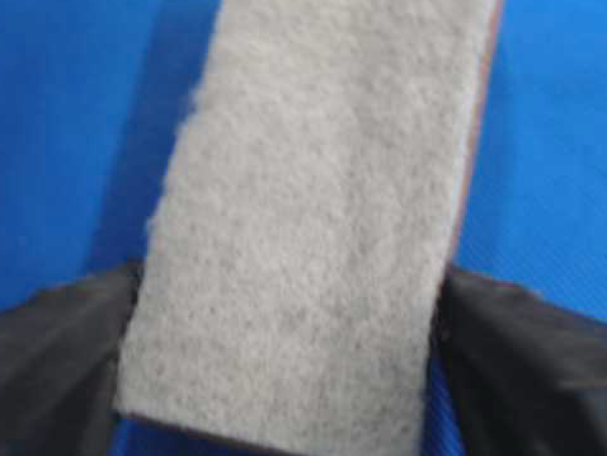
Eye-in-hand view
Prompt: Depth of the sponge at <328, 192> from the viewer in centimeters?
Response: ~14.6 cm

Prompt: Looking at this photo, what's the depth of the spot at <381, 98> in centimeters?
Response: ~14.9 cm

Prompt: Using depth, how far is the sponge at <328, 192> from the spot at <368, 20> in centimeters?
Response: ~3.4 cm

